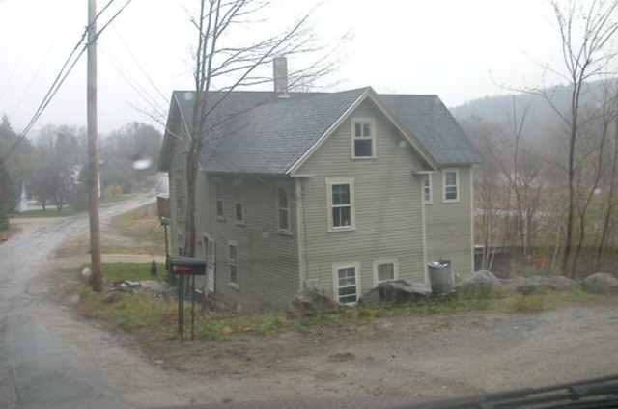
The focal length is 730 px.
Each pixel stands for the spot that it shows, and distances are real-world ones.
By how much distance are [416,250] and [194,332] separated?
11372 millimetres

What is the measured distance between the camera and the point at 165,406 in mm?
5816

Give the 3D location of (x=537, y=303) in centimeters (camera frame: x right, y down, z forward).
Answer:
(320, 139, 1021)

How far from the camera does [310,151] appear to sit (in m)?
17.6

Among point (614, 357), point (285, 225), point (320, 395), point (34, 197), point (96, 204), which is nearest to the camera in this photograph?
point (320, 395)

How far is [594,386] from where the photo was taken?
142 inches

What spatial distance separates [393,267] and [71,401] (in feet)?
44.4

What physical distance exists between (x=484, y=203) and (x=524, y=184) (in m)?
1.87

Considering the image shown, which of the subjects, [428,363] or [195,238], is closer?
[428,363]

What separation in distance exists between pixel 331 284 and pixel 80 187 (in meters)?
11.5

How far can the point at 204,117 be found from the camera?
662 inches

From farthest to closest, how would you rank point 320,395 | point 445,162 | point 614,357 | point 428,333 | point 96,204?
point 445,162 > point 96,204 > point 428,333 > point 614,357 > point 320,395

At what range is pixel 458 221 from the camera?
72.7 feet

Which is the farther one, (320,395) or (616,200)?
(616,200)

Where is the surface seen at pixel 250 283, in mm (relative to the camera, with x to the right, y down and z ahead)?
(-1520, 2047, 18969)

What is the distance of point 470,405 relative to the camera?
330cm

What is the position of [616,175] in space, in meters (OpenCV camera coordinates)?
(7.31, -0.70, 17.33)

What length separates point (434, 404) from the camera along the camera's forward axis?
3443mm

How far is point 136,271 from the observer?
2075cm

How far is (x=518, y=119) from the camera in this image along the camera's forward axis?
19.4 meters

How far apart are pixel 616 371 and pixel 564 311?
326 cm

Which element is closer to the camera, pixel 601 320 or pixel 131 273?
pixel 601 320

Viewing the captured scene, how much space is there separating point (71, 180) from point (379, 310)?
1796 cm
